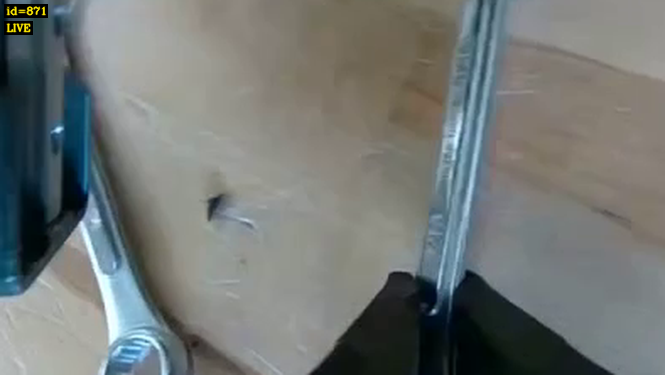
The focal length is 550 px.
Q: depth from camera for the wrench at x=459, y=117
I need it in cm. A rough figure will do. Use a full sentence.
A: The z-distance from the camera to the wrench at x=459, y=117 is 10 centimeters.
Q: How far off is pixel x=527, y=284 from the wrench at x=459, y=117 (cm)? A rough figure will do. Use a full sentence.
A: A straight line from the wrench at x=459, y=117 to pixel x=527, y=284 would be 3 centimeters long.
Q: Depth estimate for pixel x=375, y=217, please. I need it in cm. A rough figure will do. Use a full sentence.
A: The camera is separated from pixel x=375, y=217 by 11 centimeters.
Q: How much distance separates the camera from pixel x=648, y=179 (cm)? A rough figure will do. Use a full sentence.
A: The estimated depth of pixel x=648, y=179 from the camera is 9 centimeters.
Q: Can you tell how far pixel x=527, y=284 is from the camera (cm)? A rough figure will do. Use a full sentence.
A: The picture puts pixel x=527, y=284 at a depth of 9 centimeters.
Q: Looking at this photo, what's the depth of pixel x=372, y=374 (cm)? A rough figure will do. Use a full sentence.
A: The camera is separated from pixel x=372, y=374 by 6 centimeters.
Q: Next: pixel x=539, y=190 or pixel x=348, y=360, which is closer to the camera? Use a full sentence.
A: In the comparison between pixel x=539, y=190 and pixel x=348, y=360, the closer to the camera is pixel x=348, y=360.
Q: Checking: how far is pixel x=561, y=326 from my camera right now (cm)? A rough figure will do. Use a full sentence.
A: The picture puts pixel x=561, y=326 at a depth of 9 centimeters.
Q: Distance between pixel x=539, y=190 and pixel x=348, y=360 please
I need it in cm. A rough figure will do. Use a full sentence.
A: A string stretched from pixel x=539, y=190 to pixel x=348, y=360 would measure 5 centimeters.
